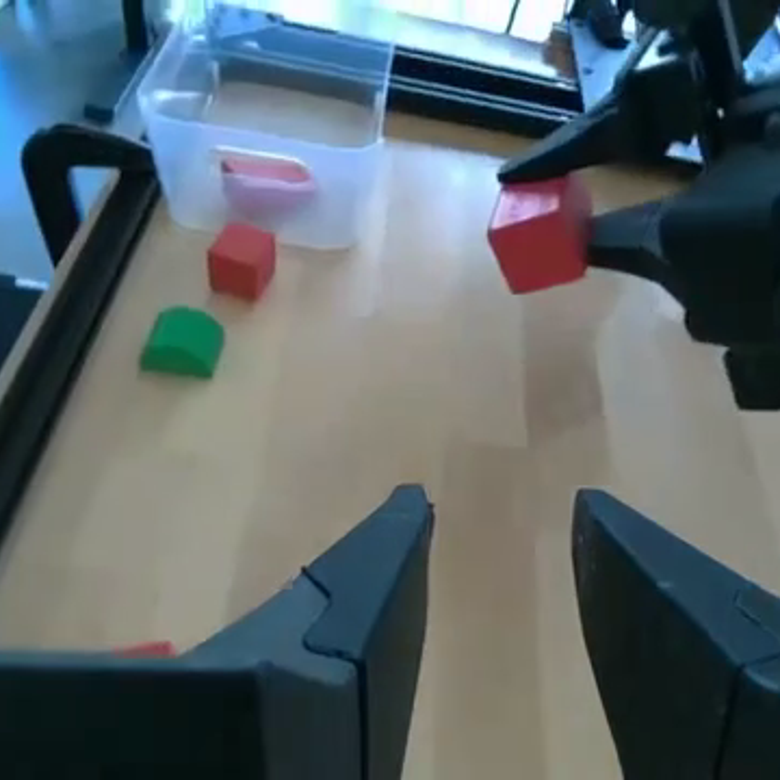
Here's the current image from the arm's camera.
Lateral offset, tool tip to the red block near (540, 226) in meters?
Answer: 0.03 m to the right
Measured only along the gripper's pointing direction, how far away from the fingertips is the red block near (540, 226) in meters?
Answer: 0.17 m
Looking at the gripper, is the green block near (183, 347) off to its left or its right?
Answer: Left
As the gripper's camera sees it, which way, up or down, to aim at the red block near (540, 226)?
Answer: Up
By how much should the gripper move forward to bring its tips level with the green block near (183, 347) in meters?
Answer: 0.25 m
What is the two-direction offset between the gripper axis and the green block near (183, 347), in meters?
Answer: 0.14 m to the left, 0.04 m down
